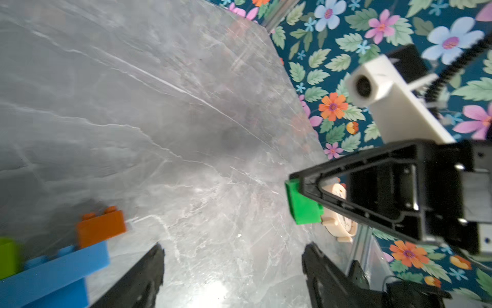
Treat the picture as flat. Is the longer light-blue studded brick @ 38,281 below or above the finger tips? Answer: In the picture, the longer light-blue studded brick @ 38,281 is below the finger tips.
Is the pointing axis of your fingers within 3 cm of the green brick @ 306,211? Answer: no
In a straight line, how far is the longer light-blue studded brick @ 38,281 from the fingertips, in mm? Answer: I'd put it at 145 mm.
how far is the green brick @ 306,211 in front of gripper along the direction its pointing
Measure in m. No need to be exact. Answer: Approx. 0.04 m.
